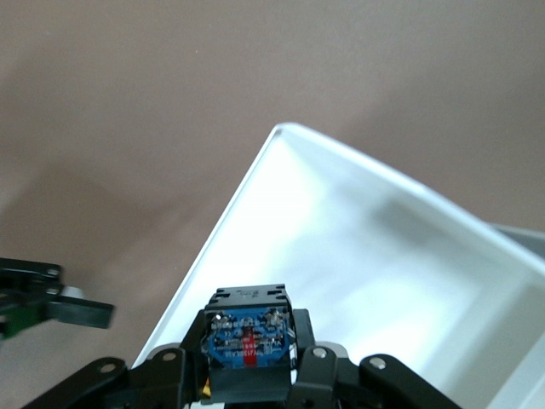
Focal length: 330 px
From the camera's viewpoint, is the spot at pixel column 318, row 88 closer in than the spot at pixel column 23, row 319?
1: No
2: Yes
1
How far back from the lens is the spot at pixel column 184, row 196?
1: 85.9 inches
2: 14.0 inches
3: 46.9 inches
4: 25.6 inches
2
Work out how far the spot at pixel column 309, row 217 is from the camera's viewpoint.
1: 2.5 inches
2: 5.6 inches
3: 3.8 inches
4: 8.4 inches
4
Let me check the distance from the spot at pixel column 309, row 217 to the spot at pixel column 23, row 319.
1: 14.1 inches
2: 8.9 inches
2
